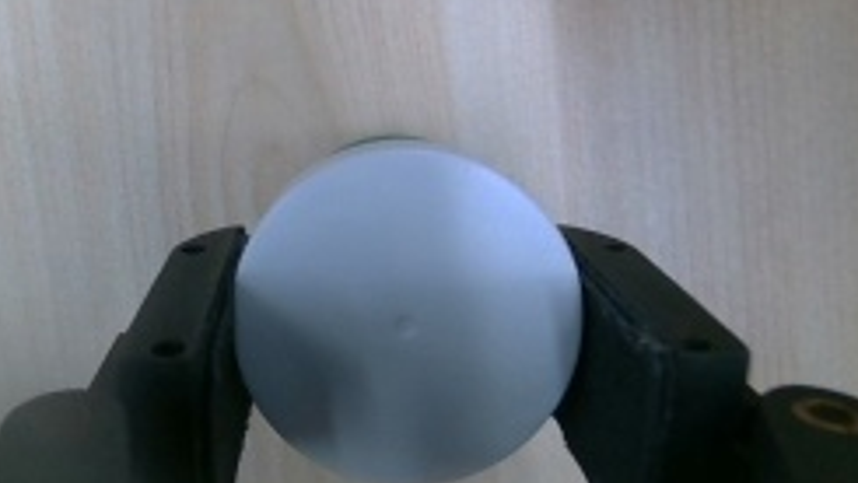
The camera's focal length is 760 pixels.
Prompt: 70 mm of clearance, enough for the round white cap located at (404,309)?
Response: Yes

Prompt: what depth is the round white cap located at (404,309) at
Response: 0.074 m or so.

